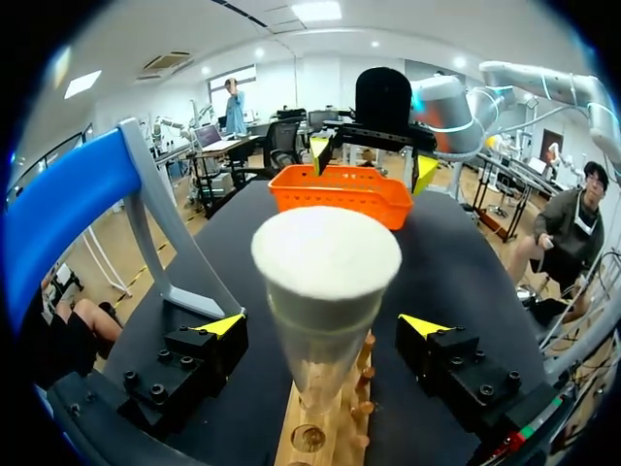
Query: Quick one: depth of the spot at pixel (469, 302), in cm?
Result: 25.6 cm
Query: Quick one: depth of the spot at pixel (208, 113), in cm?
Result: 269.1 cm
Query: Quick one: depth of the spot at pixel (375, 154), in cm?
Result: 346.1 cm
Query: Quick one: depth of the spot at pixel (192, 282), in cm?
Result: 30.4 cm
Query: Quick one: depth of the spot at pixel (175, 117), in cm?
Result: 349.3 cm
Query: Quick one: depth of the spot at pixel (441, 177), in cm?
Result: 306.8 cm
